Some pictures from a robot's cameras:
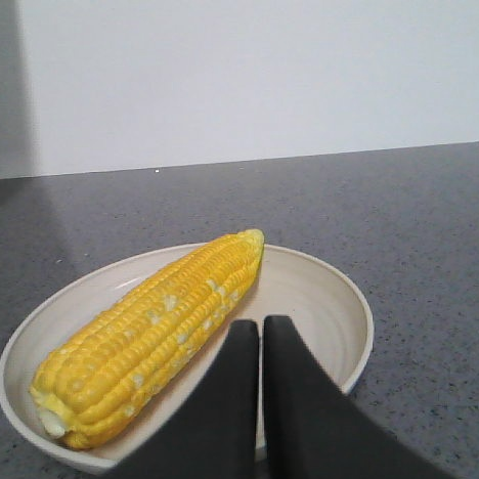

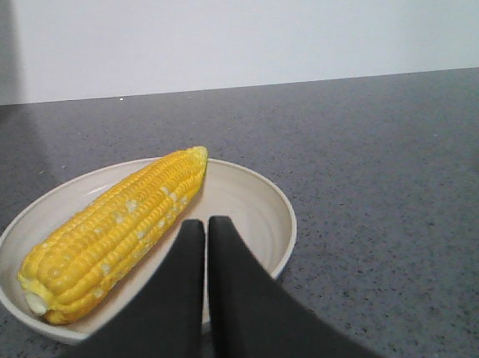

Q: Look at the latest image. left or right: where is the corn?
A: left
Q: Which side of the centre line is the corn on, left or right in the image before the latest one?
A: left
